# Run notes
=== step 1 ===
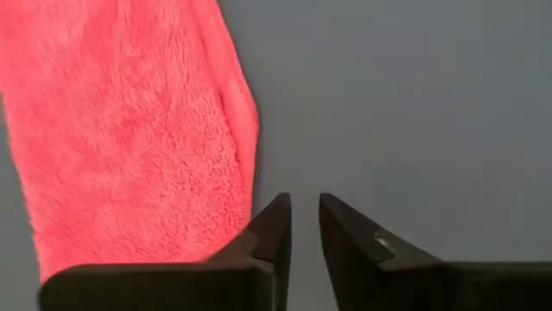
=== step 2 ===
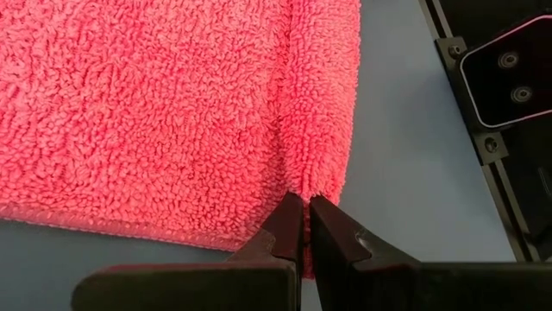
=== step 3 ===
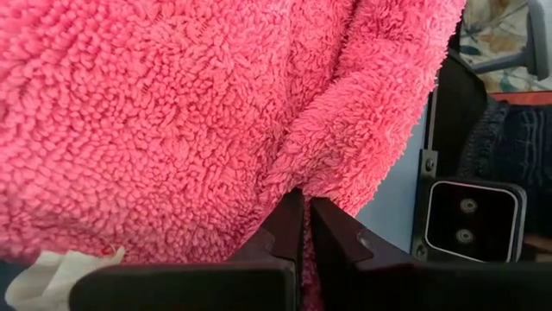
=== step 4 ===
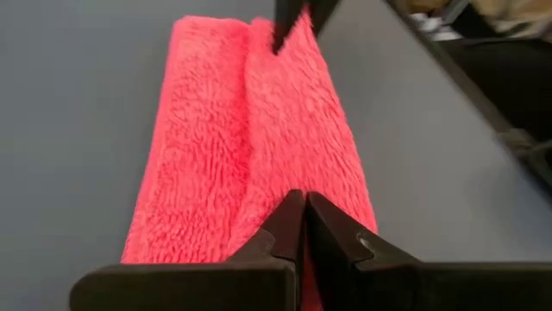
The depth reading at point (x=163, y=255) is 105 millimeters.
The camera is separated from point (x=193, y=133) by 132 millimeters.
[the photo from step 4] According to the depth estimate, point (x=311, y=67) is 134 millimeters from the camera.
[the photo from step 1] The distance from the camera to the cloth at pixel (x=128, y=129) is 172 millimeters.
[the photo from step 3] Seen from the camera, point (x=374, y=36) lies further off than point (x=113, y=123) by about 37 millimeters.
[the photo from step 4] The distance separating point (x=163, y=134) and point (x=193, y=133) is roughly 14 millimeters.
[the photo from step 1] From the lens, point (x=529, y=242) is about 149 millimeters away.
